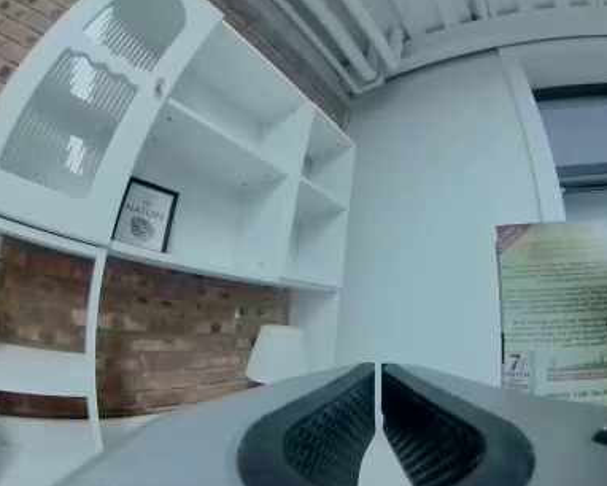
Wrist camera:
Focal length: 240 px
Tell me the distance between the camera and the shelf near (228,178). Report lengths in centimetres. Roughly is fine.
80 cm
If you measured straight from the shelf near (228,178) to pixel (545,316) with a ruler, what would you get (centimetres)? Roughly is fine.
86 cm
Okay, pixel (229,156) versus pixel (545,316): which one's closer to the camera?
Pixel (545,316)
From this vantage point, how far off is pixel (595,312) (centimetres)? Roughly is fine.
11 cm
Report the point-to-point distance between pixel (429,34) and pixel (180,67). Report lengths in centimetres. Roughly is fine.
154 cm
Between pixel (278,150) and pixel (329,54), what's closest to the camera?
Pixel (278,150)
